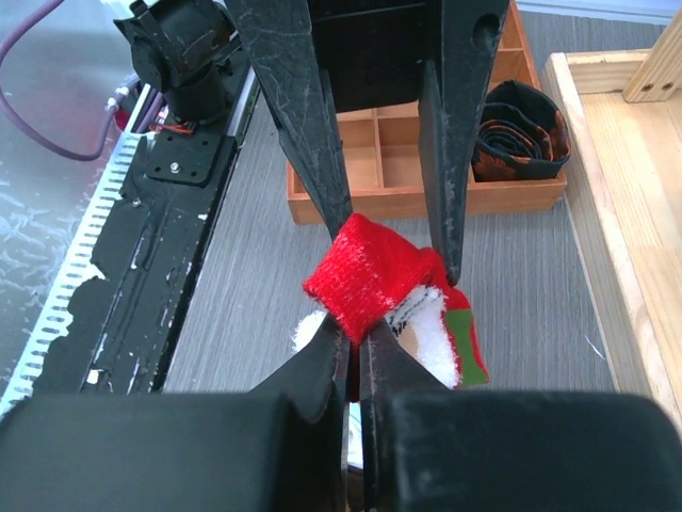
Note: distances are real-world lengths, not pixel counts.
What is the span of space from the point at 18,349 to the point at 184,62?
301 millimetres

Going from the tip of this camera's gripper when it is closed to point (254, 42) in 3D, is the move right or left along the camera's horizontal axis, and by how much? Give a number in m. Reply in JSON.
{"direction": "left", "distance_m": 0.027}

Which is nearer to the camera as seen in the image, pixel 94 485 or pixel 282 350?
pixel 94 485

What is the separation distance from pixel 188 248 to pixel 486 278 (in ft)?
0.963

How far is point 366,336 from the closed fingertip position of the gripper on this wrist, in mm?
33

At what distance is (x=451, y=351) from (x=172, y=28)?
388mm

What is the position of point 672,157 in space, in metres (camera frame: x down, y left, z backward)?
(-0.104, -0.351, -0.468)

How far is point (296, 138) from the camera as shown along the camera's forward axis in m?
0.135

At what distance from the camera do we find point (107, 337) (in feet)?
1.413

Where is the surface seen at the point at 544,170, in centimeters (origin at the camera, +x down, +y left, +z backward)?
(-7.7, -18.3, -40.7)

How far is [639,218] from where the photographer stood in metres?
0.443

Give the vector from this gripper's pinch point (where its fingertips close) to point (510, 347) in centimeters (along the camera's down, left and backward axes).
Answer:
(6.2, -14.9, -25.6)

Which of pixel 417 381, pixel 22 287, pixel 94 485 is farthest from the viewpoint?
pixel 22 287

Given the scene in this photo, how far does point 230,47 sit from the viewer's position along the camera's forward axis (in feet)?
1.790

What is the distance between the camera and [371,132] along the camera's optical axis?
0.479 meters

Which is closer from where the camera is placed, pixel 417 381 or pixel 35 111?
pixel 417 381

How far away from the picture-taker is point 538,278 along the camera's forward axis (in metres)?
0.430

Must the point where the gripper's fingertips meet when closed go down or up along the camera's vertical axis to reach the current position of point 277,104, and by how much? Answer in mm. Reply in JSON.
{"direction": "up", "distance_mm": 63}

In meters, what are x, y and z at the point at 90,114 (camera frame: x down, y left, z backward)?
(-0.162, 0.287, -0.542)

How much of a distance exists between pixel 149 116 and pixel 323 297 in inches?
20.06

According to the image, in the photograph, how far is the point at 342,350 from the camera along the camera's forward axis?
106 millimetres

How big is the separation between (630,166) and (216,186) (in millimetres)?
434

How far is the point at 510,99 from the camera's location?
1.410 ft

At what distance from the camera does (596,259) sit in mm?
406

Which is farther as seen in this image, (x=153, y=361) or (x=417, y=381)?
(x=153, y=361)

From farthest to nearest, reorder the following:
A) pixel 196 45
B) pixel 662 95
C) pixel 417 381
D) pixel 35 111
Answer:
pixel 35 111
pixel 662 95
pixel 196 45
pixel 417 381

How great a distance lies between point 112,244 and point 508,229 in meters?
0.396
